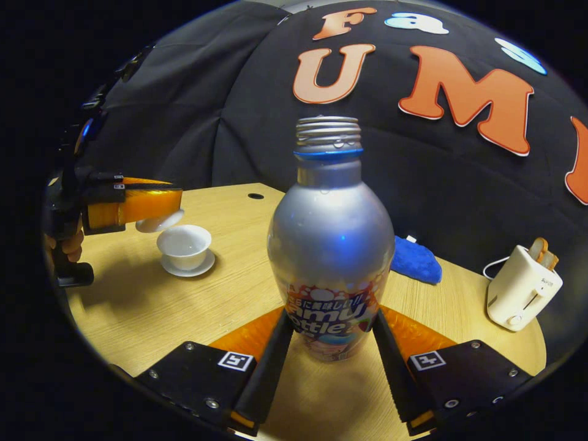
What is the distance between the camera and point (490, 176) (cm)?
25.8

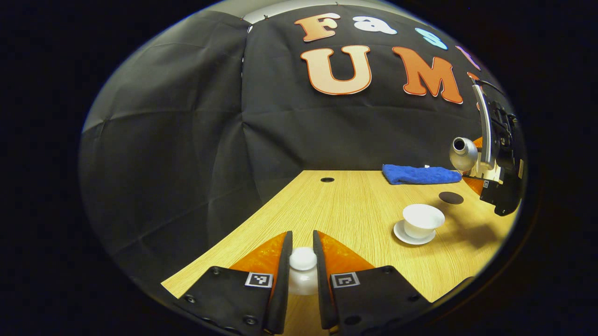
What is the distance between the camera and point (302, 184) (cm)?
59.3

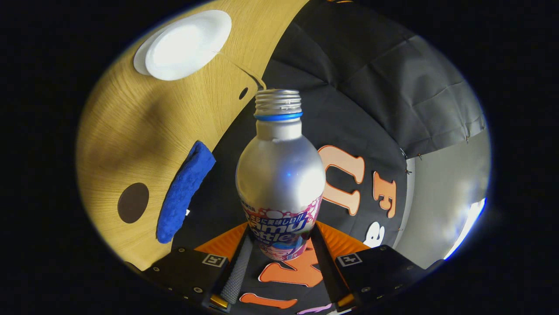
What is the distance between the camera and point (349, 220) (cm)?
50.7

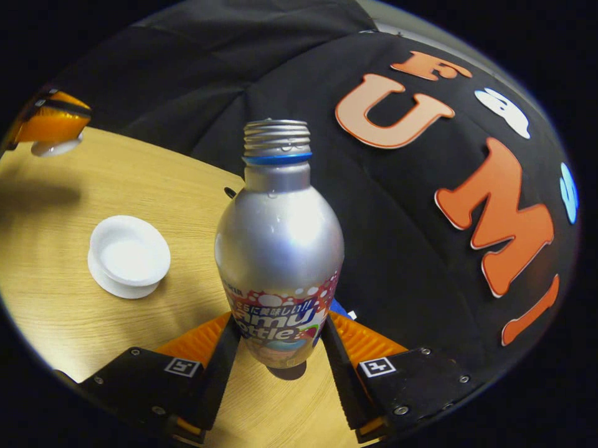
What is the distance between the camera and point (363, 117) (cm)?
46.5

